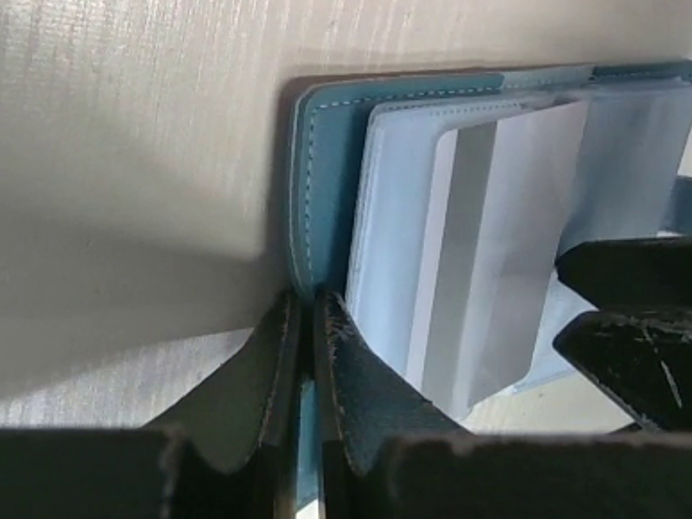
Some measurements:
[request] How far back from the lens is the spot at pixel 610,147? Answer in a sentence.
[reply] I'd say 7.4 inches.
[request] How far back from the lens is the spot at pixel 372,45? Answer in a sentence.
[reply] I'd say 5.3 inches.
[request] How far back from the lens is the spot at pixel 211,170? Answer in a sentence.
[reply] I'd say 4.9 inches.
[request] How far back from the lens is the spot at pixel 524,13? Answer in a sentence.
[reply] I'd say 6.1 inches.
